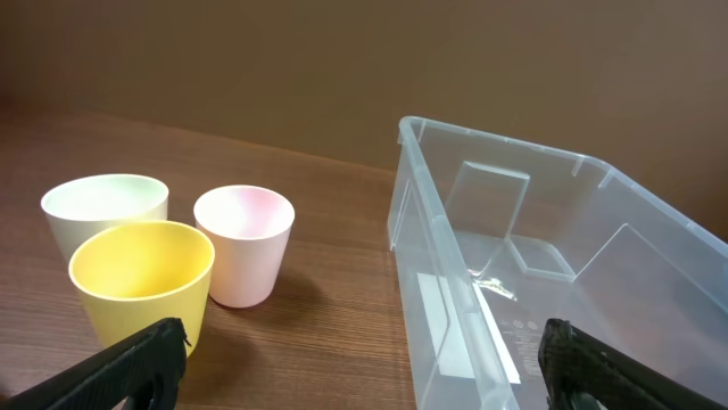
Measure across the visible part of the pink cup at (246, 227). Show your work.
Physical span ≈ 10.0 cm
Edges: (239, 186), (261, 301)
Apparent span = sqrt((261 - 239)^2 + (301 - 186)^2) = 117 px
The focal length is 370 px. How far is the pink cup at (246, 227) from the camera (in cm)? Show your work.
Depth = focal length * physical span / apparent span = 370 * 10.0 / 117 = 31.6 cm
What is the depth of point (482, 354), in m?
0.15
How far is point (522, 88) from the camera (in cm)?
56.0
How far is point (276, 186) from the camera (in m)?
0.50
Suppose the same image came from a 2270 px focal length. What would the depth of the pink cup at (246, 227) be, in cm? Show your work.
Depth = focal length * physical span / apparent span = 2270 * 10.0 / 117 = 194.0 cm
